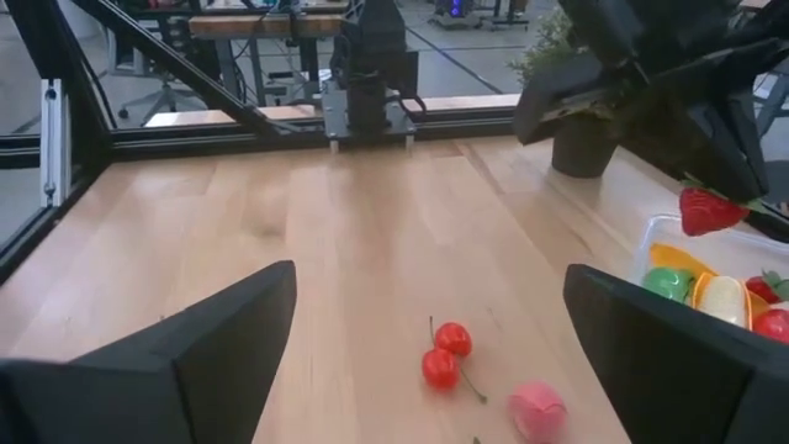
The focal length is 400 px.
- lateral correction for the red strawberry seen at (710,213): Right by 16.5 cm.
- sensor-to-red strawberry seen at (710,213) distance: 21.9 cm.
